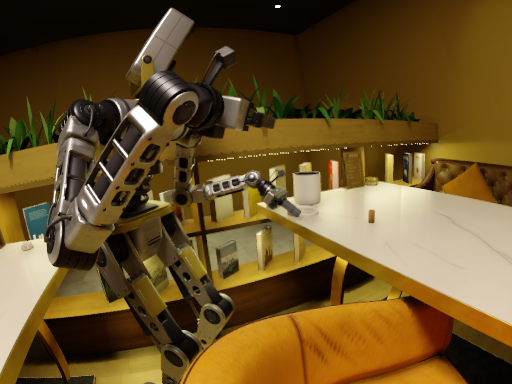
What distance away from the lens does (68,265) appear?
1.086 ft

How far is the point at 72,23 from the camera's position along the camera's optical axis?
2.085 m

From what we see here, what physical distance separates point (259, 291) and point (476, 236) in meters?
1.149

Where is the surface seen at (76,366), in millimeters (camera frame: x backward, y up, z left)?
(-986, -955, 982)

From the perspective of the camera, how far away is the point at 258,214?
146.1cm

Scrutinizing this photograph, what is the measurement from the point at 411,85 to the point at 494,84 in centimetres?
86.9

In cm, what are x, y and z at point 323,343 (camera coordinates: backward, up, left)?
(-48.3, -32.0, -14.2)

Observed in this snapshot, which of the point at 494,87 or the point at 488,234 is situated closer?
the point at 488,234

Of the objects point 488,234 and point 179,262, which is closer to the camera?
point 488,234

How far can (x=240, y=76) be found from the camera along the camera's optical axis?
11.213 ft

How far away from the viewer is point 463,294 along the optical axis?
0.380 meters

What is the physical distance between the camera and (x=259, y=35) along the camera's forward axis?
341.4cm

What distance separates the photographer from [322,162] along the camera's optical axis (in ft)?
12.124

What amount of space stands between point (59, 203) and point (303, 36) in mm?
4082

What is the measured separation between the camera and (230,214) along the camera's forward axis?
58.61 inches

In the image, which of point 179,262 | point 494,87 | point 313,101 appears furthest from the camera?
point 313,101

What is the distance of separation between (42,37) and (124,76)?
4.255ft

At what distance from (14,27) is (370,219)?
3663mm

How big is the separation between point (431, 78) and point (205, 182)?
9.552 ft

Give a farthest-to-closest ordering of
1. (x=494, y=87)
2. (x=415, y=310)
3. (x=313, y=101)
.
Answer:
(x=313, y=101), (x=494, y=87), (x=415, y=310)

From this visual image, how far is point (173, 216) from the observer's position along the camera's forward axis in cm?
93.8

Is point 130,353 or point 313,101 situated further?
point 313,101

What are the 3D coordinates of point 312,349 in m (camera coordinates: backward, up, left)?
(-0.469, -0.324, -0.116)
